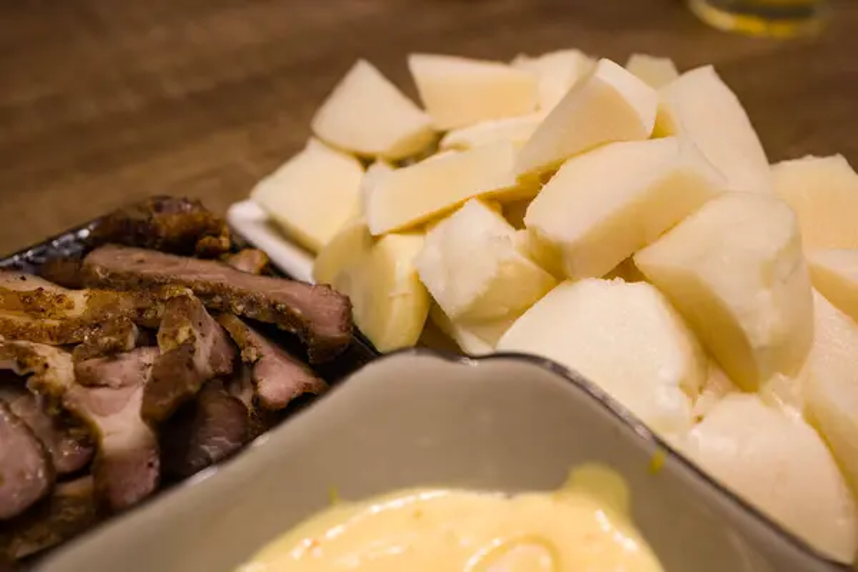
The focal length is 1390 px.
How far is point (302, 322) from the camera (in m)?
0.297
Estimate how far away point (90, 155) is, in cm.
43.9
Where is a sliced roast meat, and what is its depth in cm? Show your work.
Pixel: (233, 293)
Edges: (87, 256), (351, 325)
Size in pixels = √((351 − 87)² + (325 − 256)²) = 273 px
Real size ≈ 5.9 cm
Distance = focal length × real size ÷ size in pixels = 1390 × 5.9 ÷ 273 = 30.0 cm
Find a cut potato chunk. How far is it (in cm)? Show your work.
Pixel: (618, 346)
Edges: (536, 303), (698, 388)
Size in pixels = √((698 − 536)² + (388 − 303)²) = 183 px
Real size ≈ 3.7 cm
Distance = focal length × real size ÷ size in pixels = 1390 × 3.7 ÷ 183 = 28.1 cm
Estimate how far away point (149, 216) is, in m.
0.332
